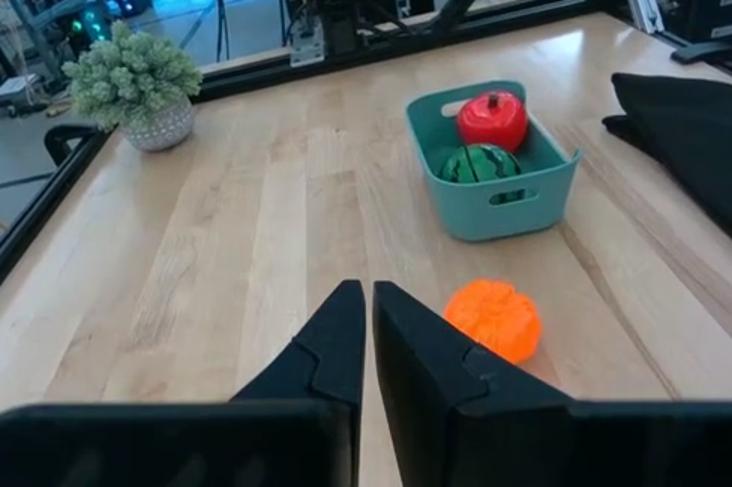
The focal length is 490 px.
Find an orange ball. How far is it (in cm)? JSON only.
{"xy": [491, 312], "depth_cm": 26.1}
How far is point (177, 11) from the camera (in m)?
4.901
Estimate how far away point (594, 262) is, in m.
0.319
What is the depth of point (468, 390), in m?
0.060
